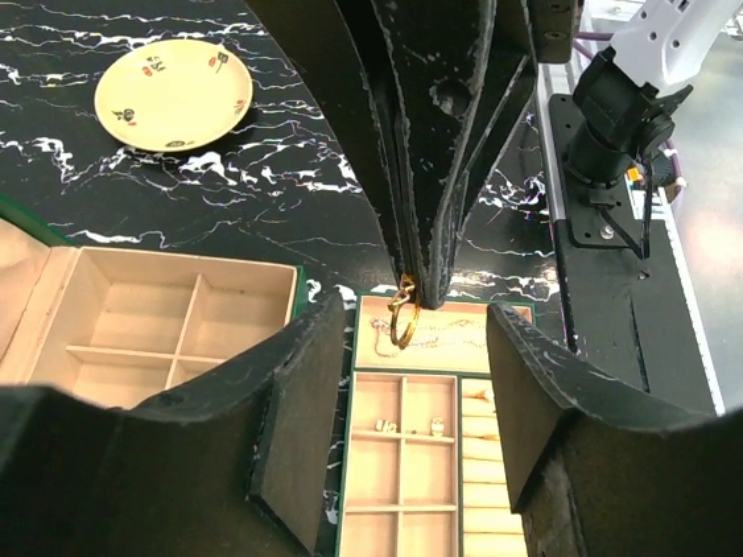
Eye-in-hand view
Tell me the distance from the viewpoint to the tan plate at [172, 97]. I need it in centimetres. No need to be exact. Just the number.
54
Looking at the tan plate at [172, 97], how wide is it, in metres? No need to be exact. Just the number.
0.15
